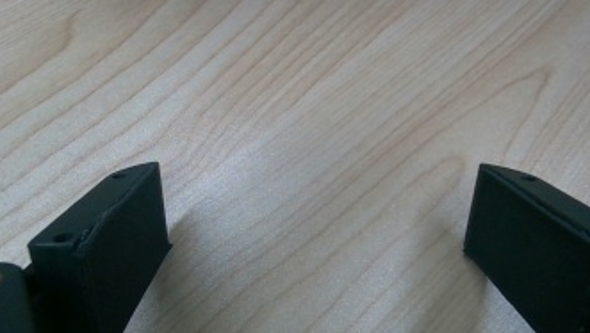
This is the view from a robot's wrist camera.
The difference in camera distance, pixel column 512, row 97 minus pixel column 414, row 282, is 2.9 centimeters.
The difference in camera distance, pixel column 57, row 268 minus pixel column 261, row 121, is -5.9 centimeters.
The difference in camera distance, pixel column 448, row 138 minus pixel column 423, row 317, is 2.5 centimeters.
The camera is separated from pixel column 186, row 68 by 13.0 centimeters.
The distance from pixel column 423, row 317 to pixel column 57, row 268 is 8.1 centimeters.
